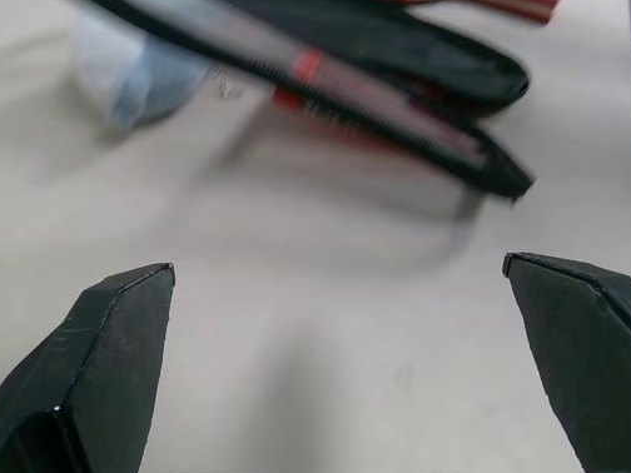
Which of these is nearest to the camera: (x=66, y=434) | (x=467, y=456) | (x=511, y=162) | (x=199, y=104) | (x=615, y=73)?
(x=66, y=434)

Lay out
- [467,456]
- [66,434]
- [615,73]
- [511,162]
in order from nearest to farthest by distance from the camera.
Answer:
[66,434], [467,456], [511,162], [615,73]

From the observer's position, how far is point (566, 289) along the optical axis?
87mm

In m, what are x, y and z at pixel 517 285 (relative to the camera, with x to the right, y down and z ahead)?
(0.042, 0.010, 0.106)

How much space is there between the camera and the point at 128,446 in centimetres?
7.4

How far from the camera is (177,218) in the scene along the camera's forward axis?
20.5 cm

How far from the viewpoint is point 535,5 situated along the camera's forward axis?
41.0 centimetres

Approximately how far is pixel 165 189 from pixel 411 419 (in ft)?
0.445

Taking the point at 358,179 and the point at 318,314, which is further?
the point at 358,179

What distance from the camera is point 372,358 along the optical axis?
0.170 m

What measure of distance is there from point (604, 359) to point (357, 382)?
0.319 ft

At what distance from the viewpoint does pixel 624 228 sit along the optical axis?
232 mm

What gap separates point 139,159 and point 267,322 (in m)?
0.105

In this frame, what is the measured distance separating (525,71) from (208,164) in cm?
20.7

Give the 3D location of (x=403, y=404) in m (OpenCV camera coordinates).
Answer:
(0.028, 0.053, 0.160)

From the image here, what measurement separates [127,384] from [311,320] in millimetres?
106

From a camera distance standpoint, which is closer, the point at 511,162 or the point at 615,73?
the point at 511,162

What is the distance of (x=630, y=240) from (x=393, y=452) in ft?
0.501

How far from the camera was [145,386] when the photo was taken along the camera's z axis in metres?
0.085

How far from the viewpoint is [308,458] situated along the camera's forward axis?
0.477 ft

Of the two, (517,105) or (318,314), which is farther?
(517,105)

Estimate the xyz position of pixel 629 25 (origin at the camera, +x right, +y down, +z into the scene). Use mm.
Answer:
(263, -178, 425)

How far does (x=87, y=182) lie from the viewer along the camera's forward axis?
211 millimetres
